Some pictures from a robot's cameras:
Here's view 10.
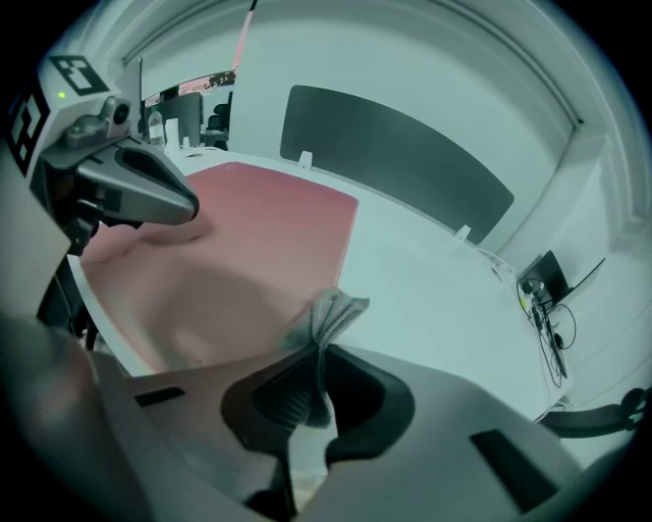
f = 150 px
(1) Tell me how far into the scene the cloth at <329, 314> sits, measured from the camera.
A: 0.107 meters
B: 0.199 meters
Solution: A
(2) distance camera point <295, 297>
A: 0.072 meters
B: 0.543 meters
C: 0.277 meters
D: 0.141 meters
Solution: D
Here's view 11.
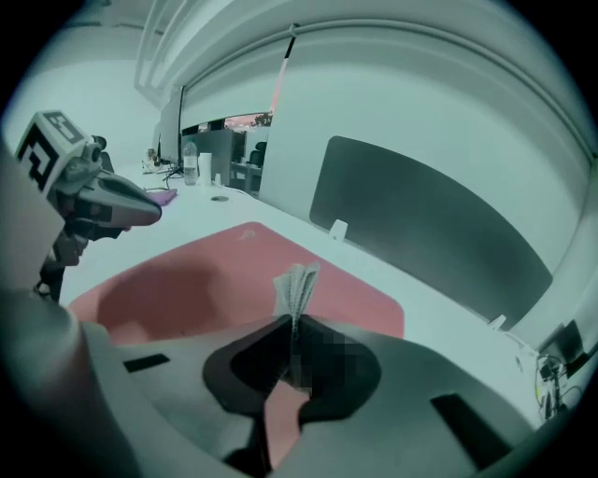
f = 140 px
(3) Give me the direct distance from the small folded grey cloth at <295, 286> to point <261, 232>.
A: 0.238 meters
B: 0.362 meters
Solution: A
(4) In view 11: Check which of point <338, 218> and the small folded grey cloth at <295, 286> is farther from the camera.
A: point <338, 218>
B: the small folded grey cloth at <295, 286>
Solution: A
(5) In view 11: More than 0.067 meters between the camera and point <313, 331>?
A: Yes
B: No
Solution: A
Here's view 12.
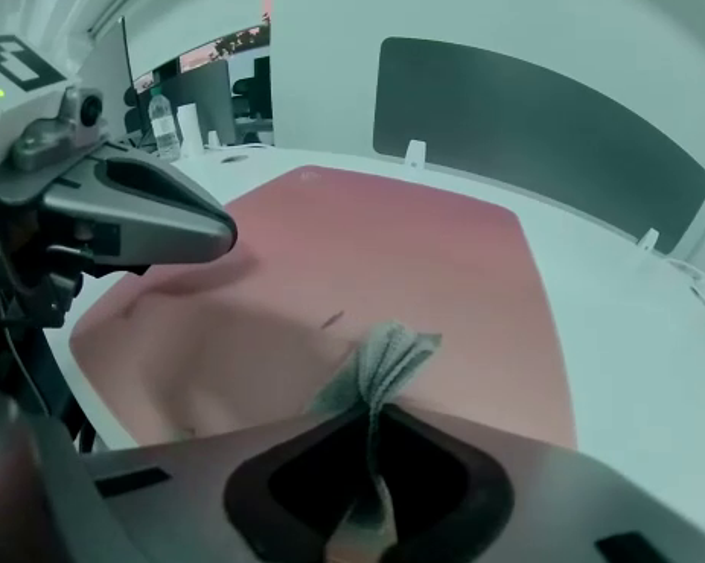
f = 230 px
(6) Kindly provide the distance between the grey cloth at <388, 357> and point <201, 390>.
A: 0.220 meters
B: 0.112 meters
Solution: B
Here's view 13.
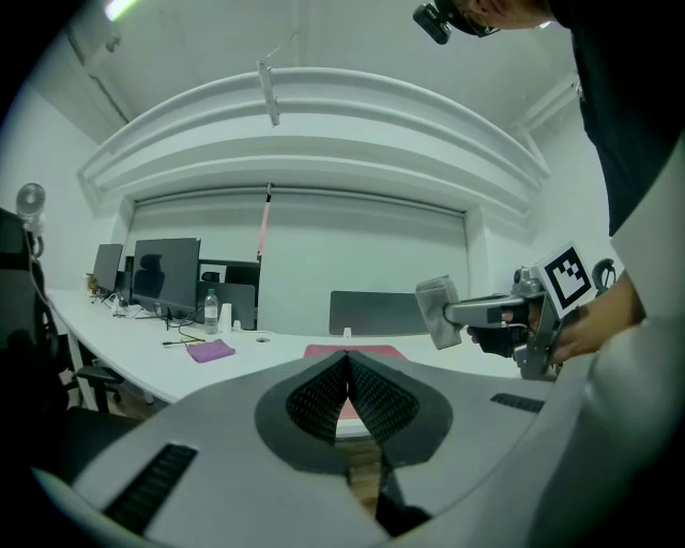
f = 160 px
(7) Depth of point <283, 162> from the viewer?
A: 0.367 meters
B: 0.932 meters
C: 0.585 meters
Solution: B
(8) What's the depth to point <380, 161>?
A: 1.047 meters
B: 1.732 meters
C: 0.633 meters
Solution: A
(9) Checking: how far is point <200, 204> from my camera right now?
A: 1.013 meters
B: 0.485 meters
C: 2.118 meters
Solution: A
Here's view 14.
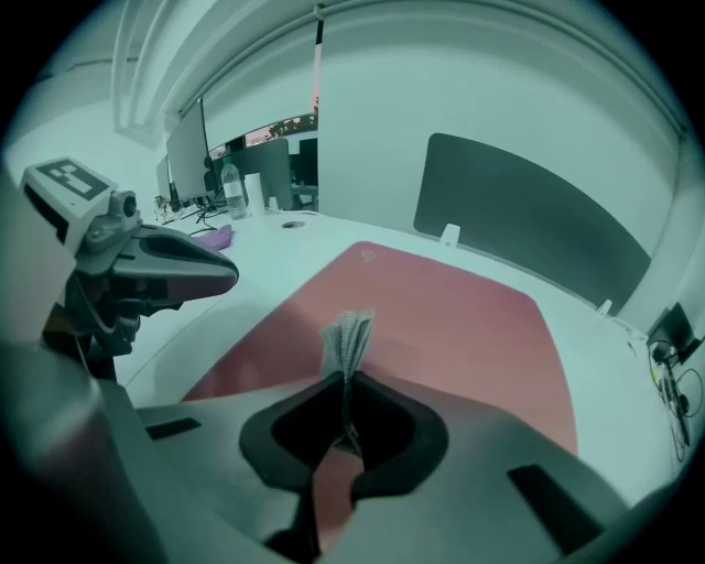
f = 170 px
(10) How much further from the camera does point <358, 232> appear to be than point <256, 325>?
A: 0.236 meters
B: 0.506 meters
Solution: A
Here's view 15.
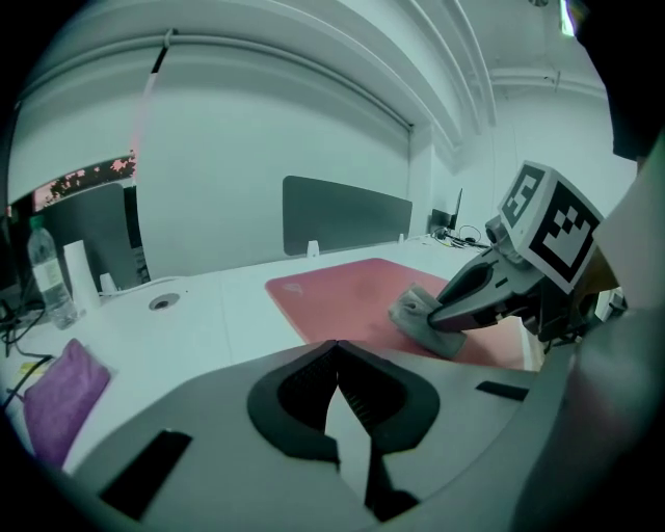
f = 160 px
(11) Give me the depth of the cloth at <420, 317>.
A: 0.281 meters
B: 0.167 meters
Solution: B
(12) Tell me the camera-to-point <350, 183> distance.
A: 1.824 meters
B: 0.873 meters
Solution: B
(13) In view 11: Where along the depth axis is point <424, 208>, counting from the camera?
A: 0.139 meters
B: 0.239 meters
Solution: B
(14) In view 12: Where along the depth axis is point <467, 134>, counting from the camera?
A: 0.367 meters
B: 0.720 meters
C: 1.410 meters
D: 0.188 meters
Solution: A
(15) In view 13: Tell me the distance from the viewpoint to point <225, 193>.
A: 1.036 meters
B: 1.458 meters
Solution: A
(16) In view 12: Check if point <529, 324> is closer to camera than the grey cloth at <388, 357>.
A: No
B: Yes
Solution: A
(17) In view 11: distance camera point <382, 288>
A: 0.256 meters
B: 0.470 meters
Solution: A
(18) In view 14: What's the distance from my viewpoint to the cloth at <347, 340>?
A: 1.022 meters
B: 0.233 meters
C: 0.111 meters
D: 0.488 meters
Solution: C
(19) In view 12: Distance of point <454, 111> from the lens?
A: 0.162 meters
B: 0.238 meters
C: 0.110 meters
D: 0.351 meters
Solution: D
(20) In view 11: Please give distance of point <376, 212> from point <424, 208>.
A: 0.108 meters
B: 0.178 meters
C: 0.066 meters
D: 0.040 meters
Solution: A
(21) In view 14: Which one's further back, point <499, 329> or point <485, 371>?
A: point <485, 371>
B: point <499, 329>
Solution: B
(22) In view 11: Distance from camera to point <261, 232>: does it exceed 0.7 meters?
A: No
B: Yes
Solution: A
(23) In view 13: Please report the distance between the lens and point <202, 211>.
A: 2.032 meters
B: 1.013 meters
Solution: B
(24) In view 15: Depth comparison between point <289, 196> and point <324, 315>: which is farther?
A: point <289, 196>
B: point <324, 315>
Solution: A
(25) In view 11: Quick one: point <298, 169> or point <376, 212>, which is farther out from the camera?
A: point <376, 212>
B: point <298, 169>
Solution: B
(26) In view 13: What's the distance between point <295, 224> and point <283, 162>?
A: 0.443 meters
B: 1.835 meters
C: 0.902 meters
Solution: A
